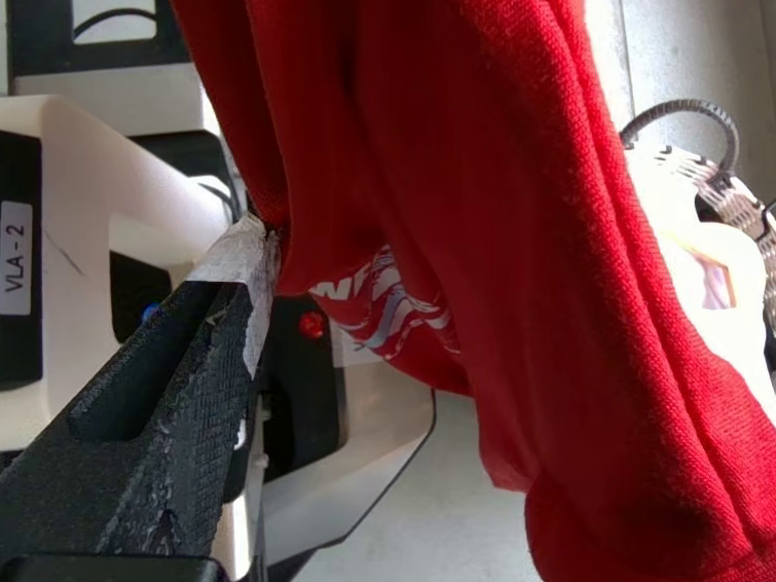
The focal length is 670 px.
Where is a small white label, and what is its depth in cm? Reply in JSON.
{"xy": [15, 213], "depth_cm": 24.1}
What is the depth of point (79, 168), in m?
0.281
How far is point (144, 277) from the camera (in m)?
0.476
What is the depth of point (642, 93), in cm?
108.0
